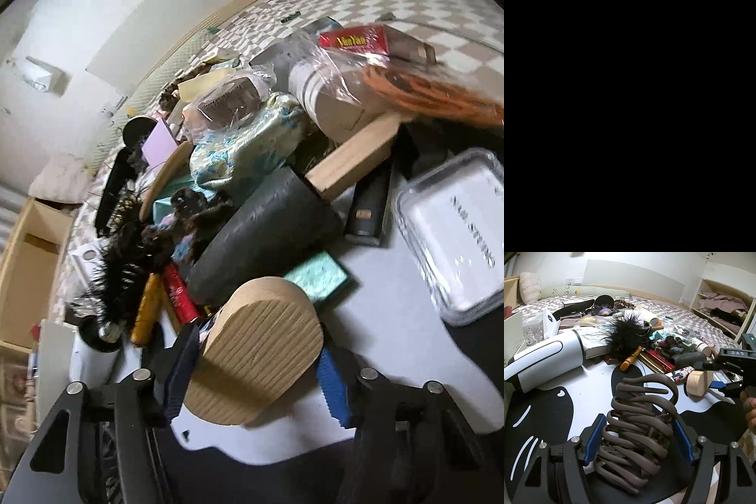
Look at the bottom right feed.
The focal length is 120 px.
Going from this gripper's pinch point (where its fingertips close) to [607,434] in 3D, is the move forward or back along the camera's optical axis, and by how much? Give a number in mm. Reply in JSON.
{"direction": "back", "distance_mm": 28}

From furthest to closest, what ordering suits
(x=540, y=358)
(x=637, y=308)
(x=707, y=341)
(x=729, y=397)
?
(x=637, y=308) > (x=707, y=341) > (x=729, y=397) > (x=540, y=358)

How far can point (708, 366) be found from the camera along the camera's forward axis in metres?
0.185

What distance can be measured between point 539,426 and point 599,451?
9.0 centimetres

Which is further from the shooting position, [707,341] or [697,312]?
[697,312]

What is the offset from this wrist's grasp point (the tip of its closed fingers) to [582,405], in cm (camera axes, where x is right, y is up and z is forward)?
(-7.3, 0.6, 2.2)

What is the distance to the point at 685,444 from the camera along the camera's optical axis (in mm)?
68

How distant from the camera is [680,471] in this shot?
0.325ft

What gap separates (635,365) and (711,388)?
0.624 ft

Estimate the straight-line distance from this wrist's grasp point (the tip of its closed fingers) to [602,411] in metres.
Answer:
0.050

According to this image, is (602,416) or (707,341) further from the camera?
(707,341)

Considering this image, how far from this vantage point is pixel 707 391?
0.224 m

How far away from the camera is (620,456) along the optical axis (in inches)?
3.58

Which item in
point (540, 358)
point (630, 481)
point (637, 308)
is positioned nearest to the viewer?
point (630, 481)

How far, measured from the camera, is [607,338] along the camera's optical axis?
22.2 cm

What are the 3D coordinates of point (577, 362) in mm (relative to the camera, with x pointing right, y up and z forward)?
(-85, 26, 178)

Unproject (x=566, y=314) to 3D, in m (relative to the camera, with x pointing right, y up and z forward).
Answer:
(-0.261, 0.261, 0.382)

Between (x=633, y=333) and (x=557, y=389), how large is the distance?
0.180 metres

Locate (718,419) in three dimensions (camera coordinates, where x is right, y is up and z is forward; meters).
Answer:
(0.167, -0.076, 0.169)

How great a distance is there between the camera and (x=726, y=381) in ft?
0.900

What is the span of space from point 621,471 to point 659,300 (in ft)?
4.994

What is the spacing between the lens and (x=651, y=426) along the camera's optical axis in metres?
0.091

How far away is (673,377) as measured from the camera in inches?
8.41

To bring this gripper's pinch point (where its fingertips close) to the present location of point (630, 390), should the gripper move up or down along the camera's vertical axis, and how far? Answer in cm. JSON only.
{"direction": "up", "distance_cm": 3.1}

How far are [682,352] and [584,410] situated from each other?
23.9 centimetres

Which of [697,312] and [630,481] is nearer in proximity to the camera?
[630,481]

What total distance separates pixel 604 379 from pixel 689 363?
0.611ft
